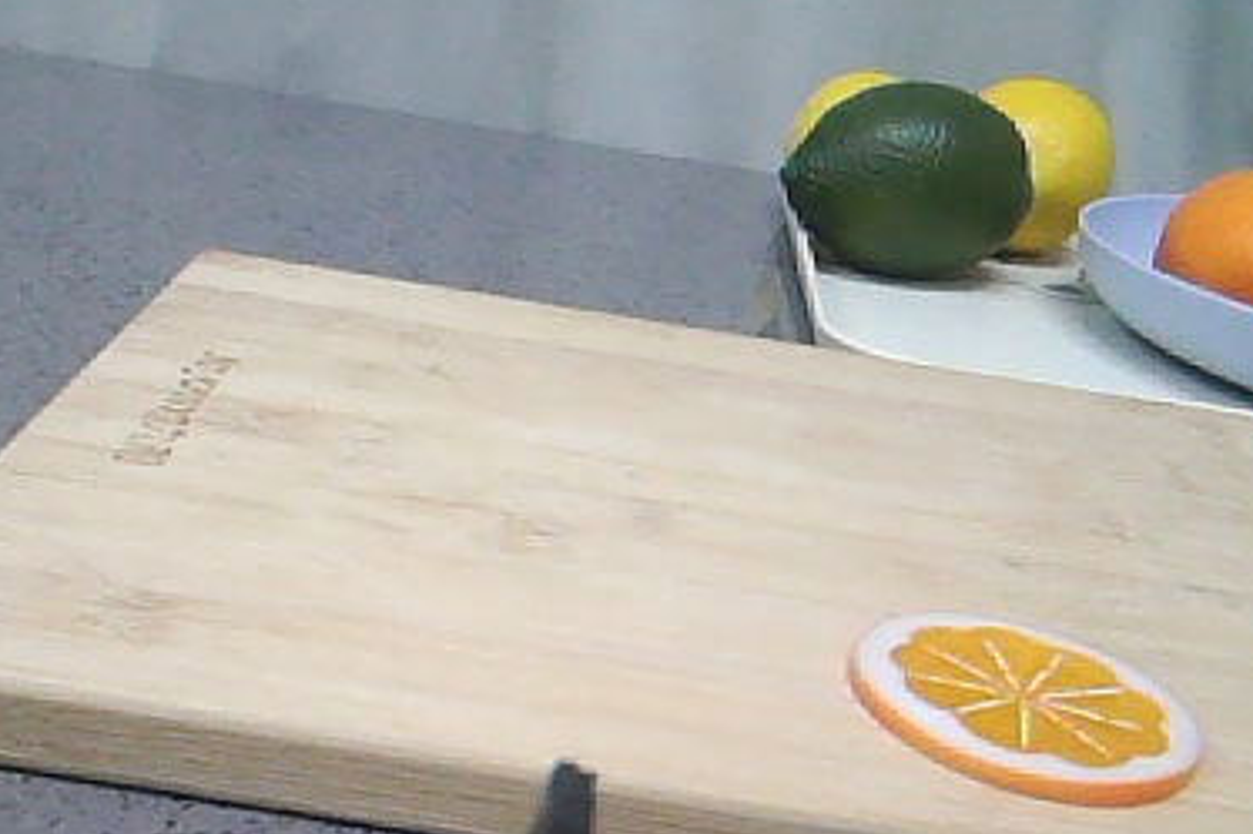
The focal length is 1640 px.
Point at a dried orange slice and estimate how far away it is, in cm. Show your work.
Pixel: (1026, 705)
Endpoints: (855, 655), (1192, 767)
Apparent size = √((1192 - 855)² + (767 - 655)²) = 355 px
Actual size ≈ 5.7 cm
Distance = focal length · actual size / apparent size = 1640 · 5.7 / 355 = 26.3 cm
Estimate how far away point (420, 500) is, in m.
0.33
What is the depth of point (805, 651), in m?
0.29
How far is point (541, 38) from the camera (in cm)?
73.6
